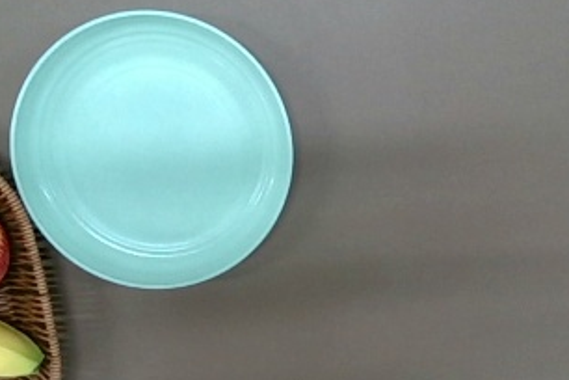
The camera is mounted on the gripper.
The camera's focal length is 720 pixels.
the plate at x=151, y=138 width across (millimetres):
198
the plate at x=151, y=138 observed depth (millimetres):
524
